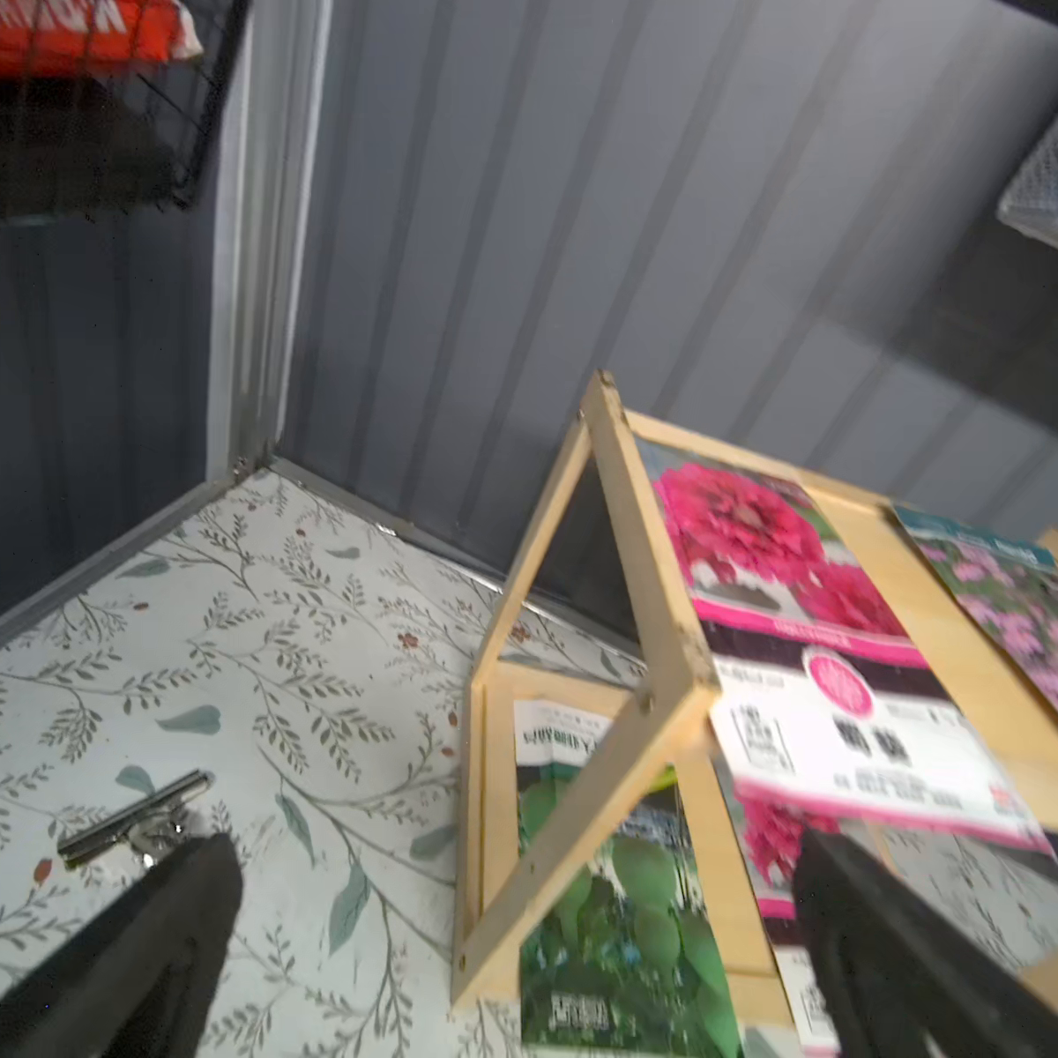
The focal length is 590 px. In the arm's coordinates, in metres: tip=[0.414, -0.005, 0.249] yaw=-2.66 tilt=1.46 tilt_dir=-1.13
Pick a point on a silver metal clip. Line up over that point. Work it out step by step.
Silver metal clip: pixel (133, 819)
Where the gripper would land: below the image
Offset right in the image ≈ -0.113 m
Offset up in the image ≈ 0.113 m
Image right, in the arm's axes = (cos(yaw), sin(yaw)) = (cos(-2.66), sin(-2.66)) = (-0.886, -0.463)
Image up, in the arm's axes = (-sin(yaw), cos(yaw)) = (0.463, -0.886)
Move = offset right * image right + offset up * image up = -0.113 * (-0.886, -0.463) + 0.113 * (0.463, -0.886) = (0.152, -0.048) m
New position = tip + move = (0.414, -0.005) + (0.152, -0.048) = (0.566, -0.053) m
Distance to move = sqrt(0.152^2 + (-0.048)^2) = 0.159 m
Lined up already (within 0.02 m)? 0.159 >= 0.02, so no
